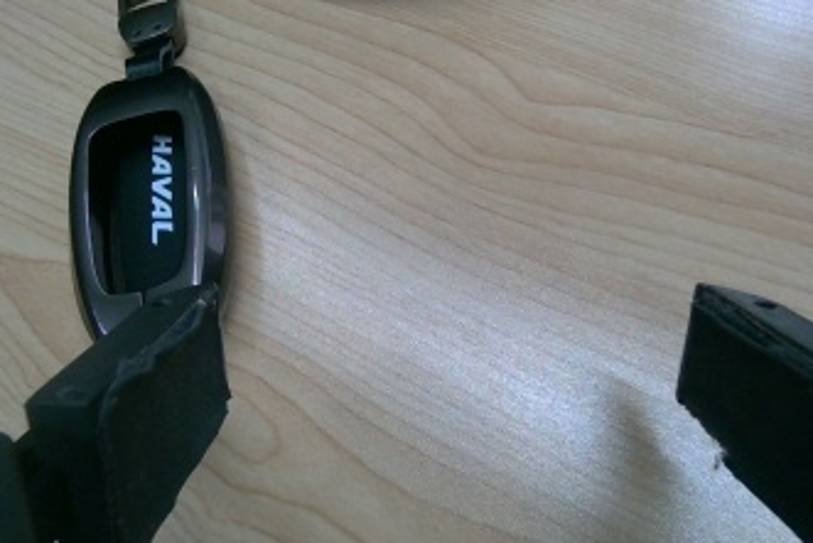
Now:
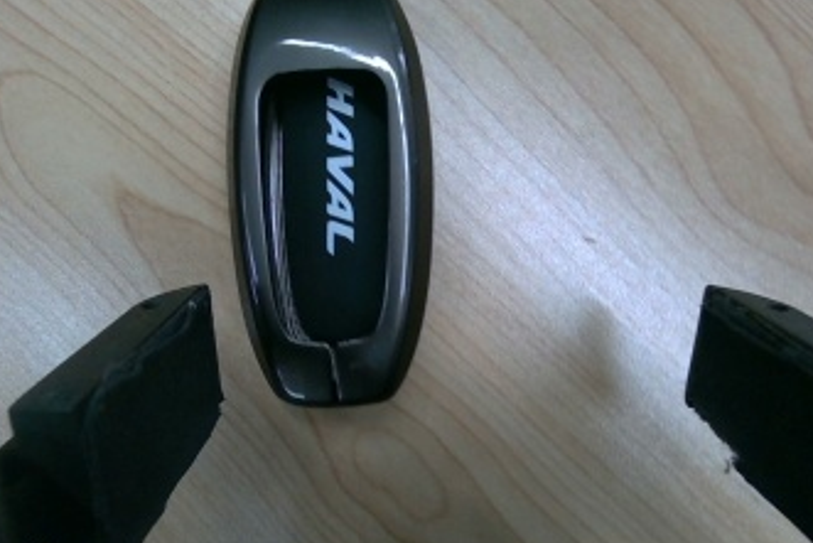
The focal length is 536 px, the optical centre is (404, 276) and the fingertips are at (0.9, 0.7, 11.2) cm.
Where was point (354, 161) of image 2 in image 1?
[172, 179]
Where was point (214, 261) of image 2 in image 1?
[67, 286]
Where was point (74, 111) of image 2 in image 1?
out of view
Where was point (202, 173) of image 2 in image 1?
[63, 226]
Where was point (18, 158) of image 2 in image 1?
out of view
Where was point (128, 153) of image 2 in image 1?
[6, 228]
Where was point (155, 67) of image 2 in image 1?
[34, 170]
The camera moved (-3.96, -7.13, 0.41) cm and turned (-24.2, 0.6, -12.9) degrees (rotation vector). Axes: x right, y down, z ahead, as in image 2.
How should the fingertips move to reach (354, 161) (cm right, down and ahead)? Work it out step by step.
In image 1: (172, 179)
Lens distortion: small
With the camera's turn undone = (172, 179) rotated by (24.2, -0.6, 12.9) degrees = (176, -159)
Parallax in y = -159 - 161 = -320 px
Pixels from centre = -159 - 276 = -435 px
Depth = (focal length * move down - pixels from centre * move ahead) / parallax = (536 * (-7.13) - (-435) * 0.41) / (-320) = (-3821.68 - (-178.35)) / (-320) = -3643.33 / (-320) = 11.4 cm
Right of the camera = (x - centre x) * depth / focal length = (354 - 404) * 11.4 / 536 = -1.1 cm
Down from the camera = (y - centre y) * depth / focal length = (161 - 276) * 11.4 / 536 = -2.4 cm
From the fingertips = (right, down, depth) - fingertips = (-1.1, -2.4, 11.4) - (0.9, 0.7, 11.2) = (-2.0, -3.1, 0.2) cm
Between the fingers? no
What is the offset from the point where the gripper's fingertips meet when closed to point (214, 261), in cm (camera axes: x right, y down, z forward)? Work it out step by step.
In image 1: (67, 286)
Lens distortion: small
With the camera's turn undone = (67, 286) rotated by (24.2, -0.6, 12.9) degrees = (52, -43)
Parallax in y = -43 - 261 = -304 px
Pixels from centre = -43 - 276 = -319 px
Depth = (focal length * move down - pixels from centre * move ahead) / parallax = (536 * (-7.13) - (-319) * 0.41) / (-304) = (-3821.68 - (-130.79)) / (-304) = -3690.89 / (-304) = 12.1 cm
Right of the camera = (x - centre x) * depth / focal length = (214 - 404) * 12.1 / 536 = -4.3 cm
Down from the camera = (y - centre y) * depth / focal length = (261 - 276) * 12.1 / 536 = -0.3 cm
From the fingertips = (right, down, depth) - fingertips = (-4.3, -0.3, 12.1) - (0.9, 0.7, 11.2) = (-5.2, -1.0, 0.9) cm
Between the fingers? no
